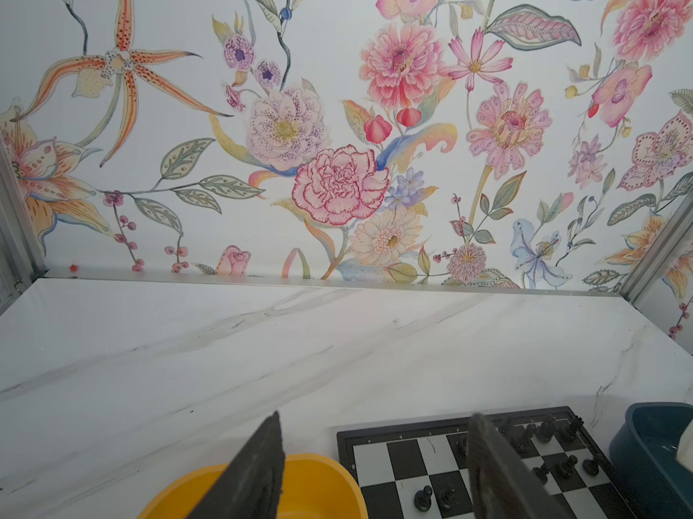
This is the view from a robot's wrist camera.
The board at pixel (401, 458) is located 28.1 centimetres from the end effector's fingertips.
Before approaching the yellow plastic tray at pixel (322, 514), the arm must first move 4.7 centimetres to the left and 23.8 centimetres down.
